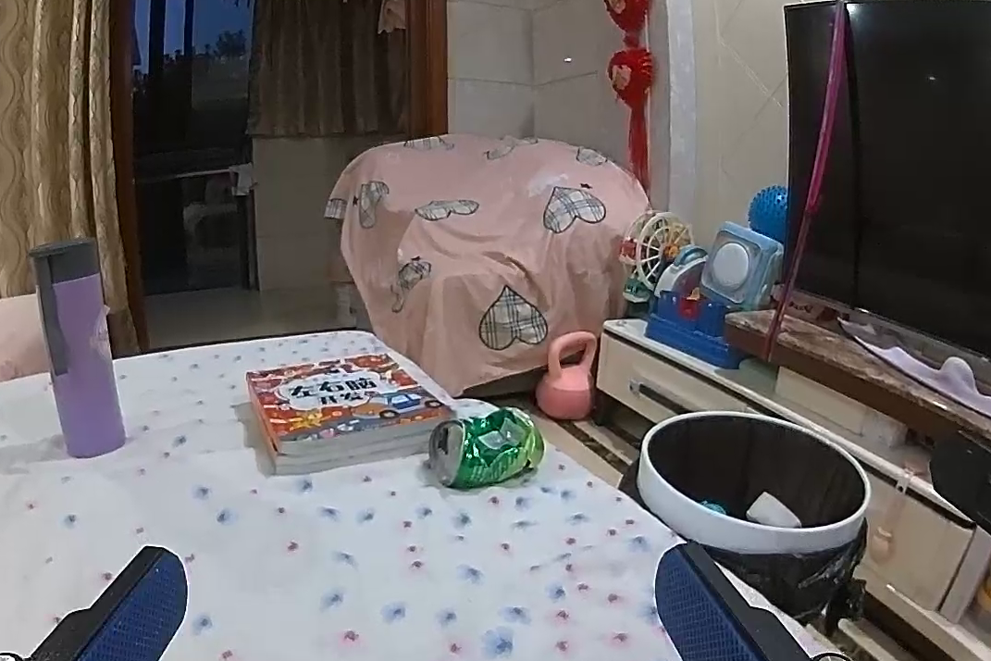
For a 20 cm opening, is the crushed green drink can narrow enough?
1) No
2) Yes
2
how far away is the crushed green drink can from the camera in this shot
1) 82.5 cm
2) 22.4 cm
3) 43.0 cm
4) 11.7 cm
3
